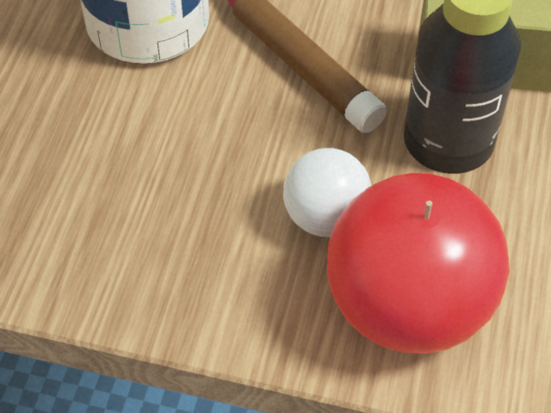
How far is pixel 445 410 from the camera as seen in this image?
0.509 m

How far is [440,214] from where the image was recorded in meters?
0.478

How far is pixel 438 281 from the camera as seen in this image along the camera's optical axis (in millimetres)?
469

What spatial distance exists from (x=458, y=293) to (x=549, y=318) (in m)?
0.084

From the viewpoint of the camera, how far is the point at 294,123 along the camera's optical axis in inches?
23.62

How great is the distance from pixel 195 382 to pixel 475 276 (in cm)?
14.3

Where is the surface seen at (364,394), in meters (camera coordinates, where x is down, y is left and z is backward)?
(0.085, -0.040, -0.513)

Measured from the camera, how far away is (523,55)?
0.590 m

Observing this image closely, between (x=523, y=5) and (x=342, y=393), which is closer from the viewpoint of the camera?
(x=342, y=393)

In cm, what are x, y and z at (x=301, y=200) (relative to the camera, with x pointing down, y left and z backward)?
(-0.3, -1.2, -53.2)

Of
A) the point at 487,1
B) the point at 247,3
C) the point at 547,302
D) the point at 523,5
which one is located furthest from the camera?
the point at 247,3

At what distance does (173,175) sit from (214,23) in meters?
0.107

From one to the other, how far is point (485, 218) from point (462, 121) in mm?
74

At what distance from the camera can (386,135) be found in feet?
1.954

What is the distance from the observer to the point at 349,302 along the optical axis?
1.604 feet

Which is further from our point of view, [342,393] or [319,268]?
[319,268]

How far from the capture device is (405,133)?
1.935 ft

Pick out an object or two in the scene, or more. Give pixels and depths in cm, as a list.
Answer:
- ball (323,188): 52.8 cm
